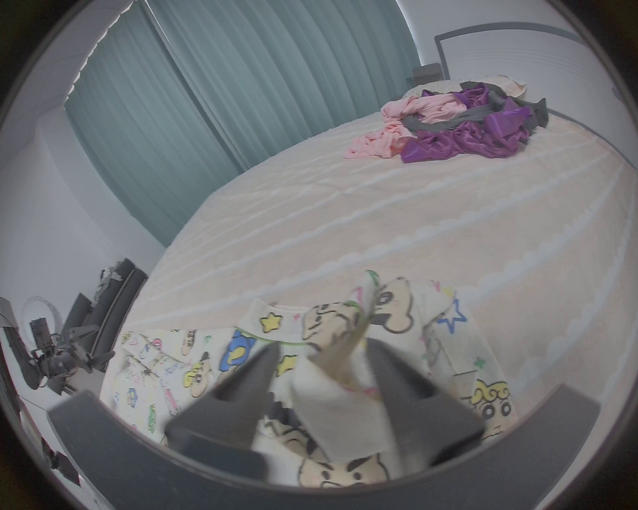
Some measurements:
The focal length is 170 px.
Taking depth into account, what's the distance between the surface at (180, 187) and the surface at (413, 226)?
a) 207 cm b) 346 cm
a
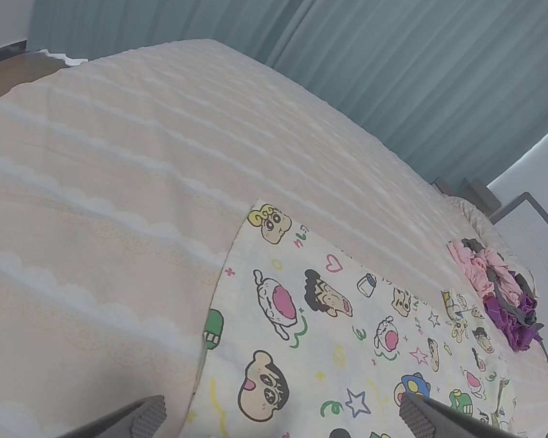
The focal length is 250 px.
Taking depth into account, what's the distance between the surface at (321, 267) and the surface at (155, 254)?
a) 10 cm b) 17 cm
b
